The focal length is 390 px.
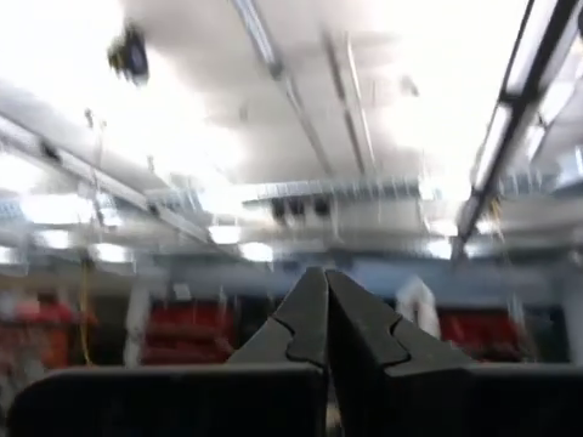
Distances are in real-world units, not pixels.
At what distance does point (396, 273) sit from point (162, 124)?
10.251 ft

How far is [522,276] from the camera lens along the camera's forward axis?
14.815 ft

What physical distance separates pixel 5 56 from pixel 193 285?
3269 mm

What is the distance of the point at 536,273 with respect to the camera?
449.7cm

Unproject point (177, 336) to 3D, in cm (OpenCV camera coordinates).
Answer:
(-144.9, 151.3, 498.3)

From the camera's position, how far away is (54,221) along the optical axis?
4464 millimetres

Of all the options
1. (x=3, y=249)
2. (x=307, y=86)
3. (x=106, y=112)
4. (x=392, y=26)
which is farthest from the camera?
(x=3, y=249)

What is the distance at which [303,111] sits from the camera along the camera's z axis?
322.7 cm

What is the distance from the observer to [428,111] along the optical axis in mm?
3117

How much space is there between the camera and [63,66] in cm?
283.4

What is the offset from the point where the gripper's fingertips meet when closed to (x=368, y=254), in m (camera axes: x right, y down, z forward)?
(0.951, 0.429, 4.800)

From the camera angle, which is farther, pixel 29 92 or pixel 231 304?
pixel 231 304

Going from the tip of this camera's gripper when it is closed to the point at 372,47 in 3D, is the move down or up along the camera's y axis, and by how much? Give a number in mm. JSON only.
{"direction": "up", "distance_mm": 1165}

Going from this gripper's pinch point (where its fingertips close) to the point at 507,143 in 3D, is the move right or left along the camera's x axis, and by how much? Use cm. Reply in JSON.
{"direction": "right", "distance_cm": 121.4}

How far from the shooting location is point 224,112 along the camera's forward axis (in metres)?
3.278

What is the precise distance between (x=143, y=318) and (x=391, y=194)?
3.483m

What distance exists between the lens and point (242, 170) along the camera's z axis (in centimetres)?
404.1

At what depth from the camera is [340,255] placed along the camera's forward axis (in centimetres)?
495.1

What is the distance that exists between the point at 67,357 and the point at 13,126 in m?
1.940

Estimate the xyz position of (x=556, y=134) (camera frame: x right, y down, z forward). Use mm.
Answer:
(2236, -710, 3301)

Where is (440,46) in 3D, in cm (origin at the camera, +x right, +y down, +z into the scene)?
(98.0, -113.0, 259.0)

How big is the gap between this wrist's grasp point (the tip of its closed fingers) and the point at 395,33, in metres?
2.787

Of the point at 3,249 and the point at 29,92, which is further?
the point at 3,249

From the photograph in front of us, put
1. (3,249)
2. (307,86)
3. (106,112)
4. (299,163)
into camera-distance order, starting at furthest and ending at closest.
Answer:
(3,249) → (299,163) → (106,112) → (307,86)

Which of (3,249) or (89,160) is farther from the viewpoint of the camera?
(3,249)

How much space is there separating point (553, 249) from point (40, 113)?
214.43 inches

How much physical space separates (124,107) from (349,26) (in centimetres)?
191.9
